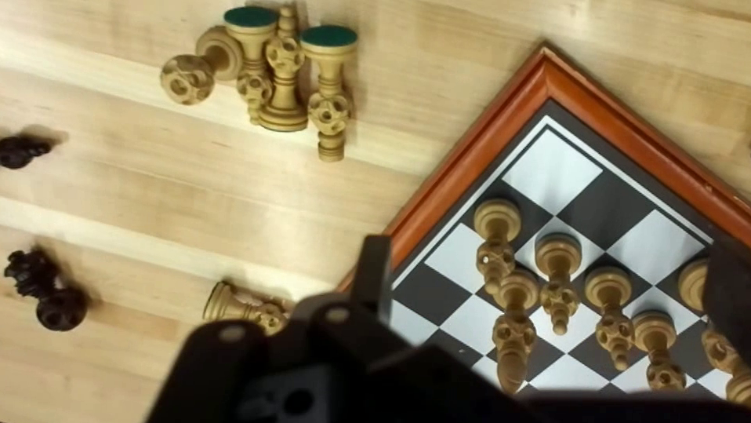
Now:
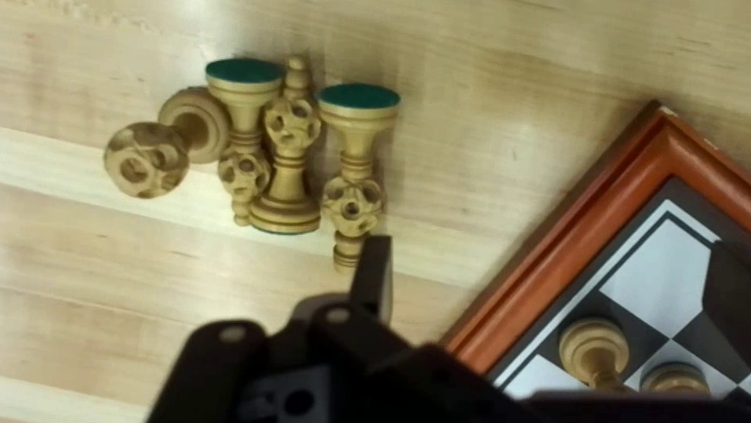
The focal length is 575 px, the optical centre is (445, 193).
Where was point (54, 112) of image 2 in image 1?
[127, 41]
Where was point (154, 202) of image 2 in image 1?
[195, 107]
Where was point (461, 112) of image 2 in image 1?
[405, 47]
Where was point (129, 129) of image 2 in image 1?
[174, 59]
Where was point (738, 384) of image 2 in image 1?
[605, 251]
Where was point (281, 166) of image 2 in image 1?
[279, 84]
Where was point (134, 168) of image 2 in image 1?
[179, 85]
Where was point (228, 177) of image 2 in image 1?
[243, 91]
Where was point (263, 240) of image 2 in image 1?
[270, 135]
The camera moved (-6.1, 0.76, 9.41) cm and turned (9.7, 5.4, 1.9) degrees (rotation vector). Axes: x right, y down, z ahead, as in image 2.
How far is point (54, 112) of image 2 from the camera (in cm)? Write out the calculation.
Match in image 1: (127, 41)
Lens distortion: small
With the camera's turn undone = (127, 41) rotated by (-9.7, -5.4, -1.9) degrees = (59, 148)
Shift in y = 148 − 112 = 36 px
Pixels from centre = 148 − 193 = -45 px
Depth = (focal length × move down − pixels from centre × move ahead) ÷ shift = (575 × 0.76 − (-45) × 9.41) ÷ 36 = (437 − (-423.45)) ÷ 36 = 860.45 ÷ 36 = 23.9 cm
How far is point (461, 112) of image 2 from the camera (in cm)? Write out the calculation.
Match in image 1: (405, 47)
Lens distortion: small
With the camera's turn undone = (405, 47) rotated by (-9.7, -5.4, -1.9) degrees = (349, 149)
Shift in x = 349 − 461 = -112 px
Pixels from centre = 349 − 445 = -96 px
Depth = (focal length × move right − pixels from centre × move ahead) ÷ shift = (575 × (-6.1) − (-96) × 9.41) ÷ (-112) = (-3507.5 − (-903.36)) ÷ (-112) = -2604.14 ÷ (-112) = 23.3 cm
